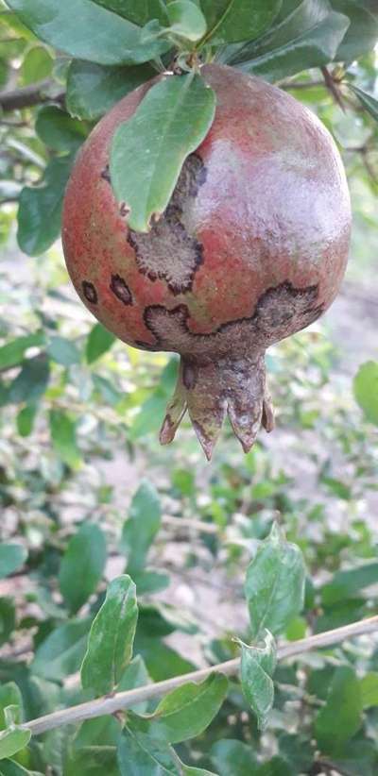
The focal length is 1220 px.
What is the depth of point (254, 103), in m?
0.33
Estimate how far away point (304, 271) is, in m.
0.33
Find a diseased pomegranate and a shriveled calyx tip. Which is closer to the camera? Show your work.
Diseased pomegranate: at (216, 248), depth ≈ 32.1 cm
Shriveled calyx tip: at (220, 399), depth ≈ 35.9 cm
Compare the depths: 32.1 < 35.9
Closer to the camera: diseased pomegranate
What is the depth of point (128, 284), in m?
0.33
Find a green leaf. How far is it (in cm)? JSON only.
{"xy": [159, 145], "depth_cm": 31.5}
